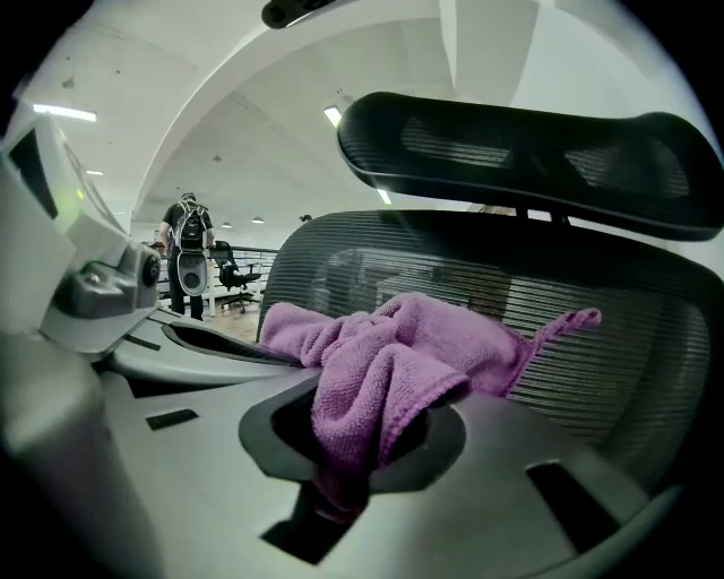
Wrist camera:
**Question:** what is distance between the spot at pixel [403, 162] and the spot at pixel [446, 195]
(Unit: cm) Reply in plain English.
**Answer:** Straight-line distance, the spot at pixel [403, 162] to the spot at pixel [446, 195]: 4.0 cm.

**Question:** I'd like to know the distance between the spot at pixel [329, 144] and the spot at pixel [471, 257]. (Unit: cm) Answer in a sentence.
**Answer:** The estimated distance from the spot at pixel [471, 257] to the spot at pixel [329, 144] is 391.8 cm.

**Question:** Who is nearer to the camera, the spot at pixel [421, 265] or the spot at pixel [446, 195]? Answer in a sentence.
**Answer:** Comparing how far the spot at pixel [421, 265] and the spot at pixel [446, 195] are from the camera, the nearer is the spot at pixel [446, 195].

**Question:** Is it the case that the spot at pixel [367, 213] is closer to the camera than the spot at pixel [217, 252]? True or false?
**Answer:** true

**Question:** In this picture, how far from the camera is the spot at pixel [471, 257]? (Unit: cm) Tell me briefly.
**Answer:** The depth of the spot at pixel [471, 257] is 11.7 cm.

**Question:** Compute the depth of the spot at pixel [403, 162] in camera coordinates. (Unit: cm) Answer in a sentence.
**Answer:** From where the picture was taken, the spot at pixel [403, 162] is about 10.7 cm away.

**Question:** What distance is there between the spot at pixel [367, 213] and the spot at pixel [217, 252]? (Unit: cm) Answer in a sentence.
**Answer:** The distance from the spot at pixel [367, 213] to the spot at pixel [217, 252] is 330.0 cm.

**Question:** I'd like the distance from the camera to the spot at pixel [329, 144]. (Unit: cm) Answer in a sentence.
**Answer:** The photo places the spot at pixel [329, 144] at a depth of 279.5 cm.

